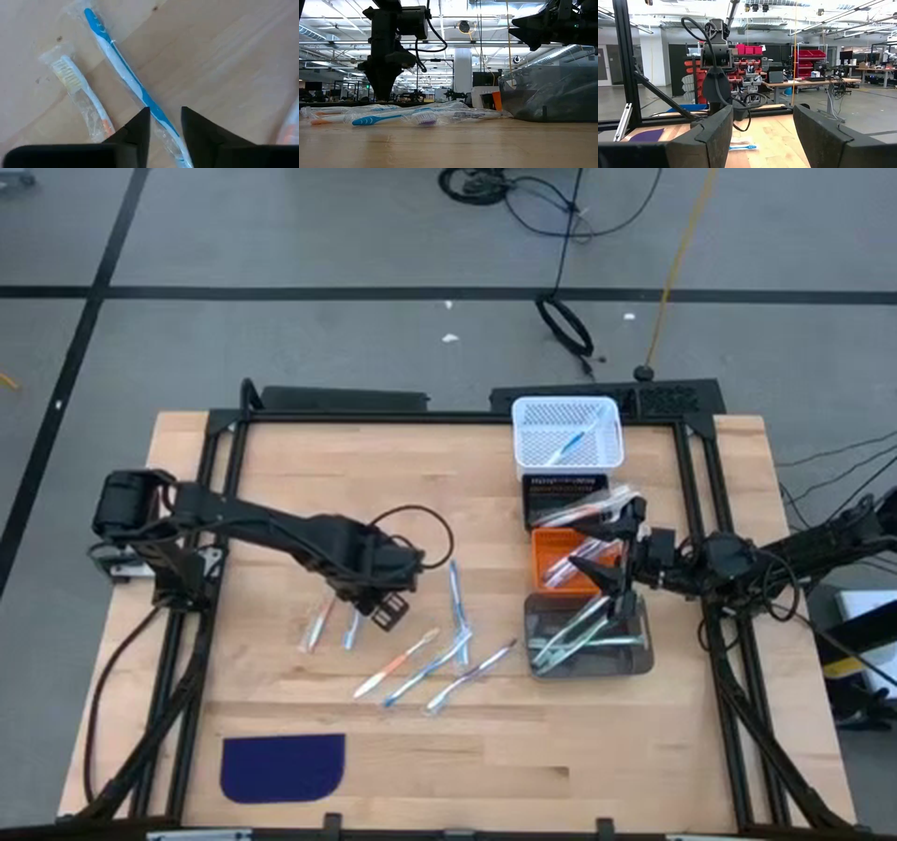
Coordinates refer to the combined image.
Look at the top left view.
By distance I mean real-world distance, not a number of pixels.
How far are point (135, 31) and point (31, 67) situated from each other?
10.3 centimetres

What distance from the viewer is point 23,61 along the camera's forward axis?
13.8cm

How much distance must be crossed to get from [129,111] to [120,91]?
0.070 ft

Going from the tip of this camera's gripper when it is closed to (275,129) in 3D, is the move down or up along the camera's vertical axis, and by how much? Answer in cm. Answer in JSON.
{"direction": "down", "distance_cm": 2.4}

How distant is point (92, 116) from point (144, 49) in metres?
0.085

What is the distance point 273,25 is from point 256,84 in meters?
0.049

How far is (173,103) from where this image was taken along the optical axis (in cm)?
14.3

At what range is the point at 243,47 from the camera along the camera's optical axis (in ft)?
0.405

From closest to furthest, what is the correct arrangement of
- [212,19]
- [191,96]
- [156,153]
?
[212,19] → [191,96] → [156,153]

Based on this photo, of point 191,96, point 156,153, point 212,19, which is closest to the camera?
point 212,19

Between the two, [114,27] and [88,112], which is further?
[88,112]

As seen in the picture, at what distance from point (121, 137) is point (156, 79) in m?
0.080

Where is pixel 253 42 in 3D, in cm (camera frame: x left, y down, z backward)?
(-8.3, -3.5, -12.2)

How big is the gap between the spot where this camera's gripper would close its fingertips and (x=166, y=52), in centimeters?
5.1

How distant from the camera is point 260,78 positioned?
5.13 inches

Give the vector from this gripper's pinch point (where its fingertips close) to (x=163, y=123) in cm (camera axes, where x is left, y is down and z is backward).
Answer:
(-0.2, 1.6, -3.1)

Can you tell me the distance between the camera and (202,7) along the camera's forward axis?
0.116m

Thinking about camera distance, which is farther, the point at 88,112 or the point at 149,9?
the point at 88,112

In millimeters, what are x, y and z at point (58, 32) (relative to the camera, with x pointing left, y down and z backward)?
(79, -46, -128)

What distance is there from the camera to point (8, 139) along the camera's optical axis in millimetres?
167

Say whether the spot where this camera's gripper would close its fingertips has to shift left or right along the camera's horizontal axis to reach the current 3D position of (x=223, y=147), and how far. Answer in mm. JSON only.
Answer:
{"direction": "right", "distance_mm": 17}

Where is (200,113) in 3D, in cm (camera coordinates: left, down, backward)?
(-4.8, 2.6, -14.4)

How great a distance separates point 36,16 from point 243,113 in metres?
0.202

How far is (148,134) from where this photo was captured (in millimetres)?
91

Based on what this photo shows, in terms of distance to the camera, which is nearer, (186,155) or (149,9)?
(149,9)

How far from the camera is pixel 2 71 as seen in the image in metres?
0.142

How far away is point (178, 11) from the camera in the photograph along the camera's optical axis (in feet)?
0.387
